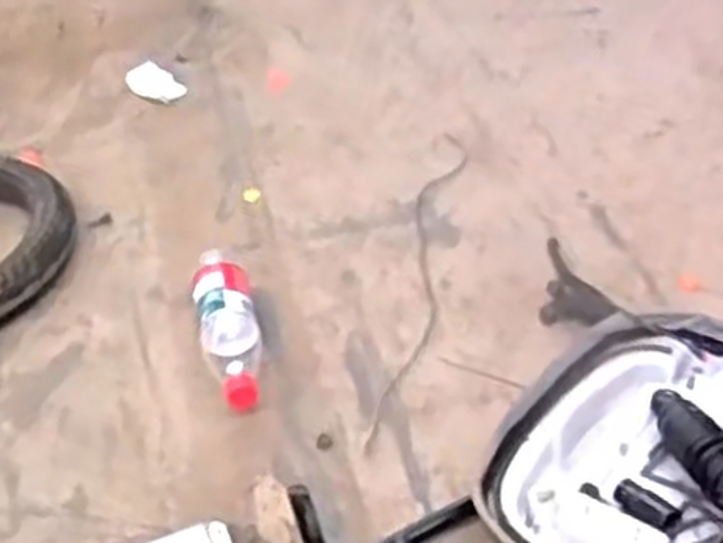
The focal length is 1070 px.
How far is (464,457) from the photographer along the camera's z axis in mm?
1024

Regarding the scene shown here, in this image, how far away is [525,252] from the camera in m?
1.25

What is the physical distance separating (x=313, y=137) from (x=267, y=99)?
0.527 feet

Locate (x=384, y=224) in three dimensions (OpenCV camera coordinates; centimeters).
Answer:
(2.8, -5.8, 132.0)

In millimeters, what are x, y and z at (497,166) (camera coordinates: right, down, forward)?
(178, -138, 1396)

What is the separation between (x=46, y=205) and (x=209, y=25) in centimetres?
60.0

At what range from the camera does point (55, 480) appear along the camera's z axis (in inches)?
41.09

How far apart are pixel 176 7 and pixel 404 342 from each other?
94.6cm

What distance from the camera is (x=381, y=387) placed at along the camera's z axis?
112.0cm

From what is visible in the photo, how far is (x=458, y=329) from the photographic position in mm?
1162

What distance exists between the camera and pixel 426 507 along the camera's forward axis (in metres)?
0.98

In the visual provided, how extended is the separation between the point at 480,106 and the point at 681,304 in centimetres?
47.1

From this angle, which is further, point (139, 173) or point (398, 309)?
point (139, 173)

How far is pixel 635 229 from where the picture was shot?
1.26m

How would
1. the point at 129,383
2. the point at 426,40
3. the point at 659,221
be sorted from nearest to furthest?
the point at 129,383, the point at 659,221, the point at 426,40

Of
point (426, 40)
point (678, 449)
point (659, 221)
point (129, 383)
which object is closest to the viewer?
point (678, 449)

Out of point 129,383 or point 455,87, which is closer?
point 129,383

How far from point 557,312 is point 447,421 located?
19.1 centimetres

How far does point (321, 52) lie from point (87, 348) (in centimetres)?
71.0

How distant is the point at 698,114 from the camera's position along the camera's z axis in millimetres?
1437

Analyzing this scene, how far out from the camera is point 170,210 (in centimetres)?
136.4

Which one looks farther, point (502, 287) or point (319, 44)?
point (319, 44)

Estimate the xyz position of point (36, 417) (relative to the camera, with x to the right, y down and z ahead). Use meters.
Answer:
(-0.330, 0.148, 1.109)
